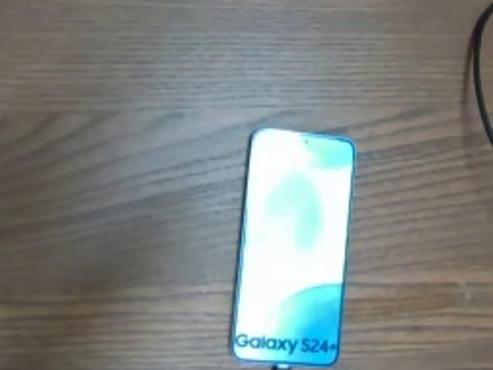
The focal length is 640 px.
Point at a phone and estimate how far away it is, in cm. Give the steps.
Location: (299, 184)
Endpoints: (283, 362), (303, 133)
Size in the image = √((303 − 283)² + (362 − 133)²) = 230 px
True size ≈ 15.7 cm
Depth = focal length × true size ÷ size in the image = 640 × 15.7 ÷ 230 = 43.7 cm
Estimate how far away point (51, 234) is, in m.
0.421
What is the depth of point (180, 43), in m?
0.450
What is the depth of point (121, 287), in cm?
42.5
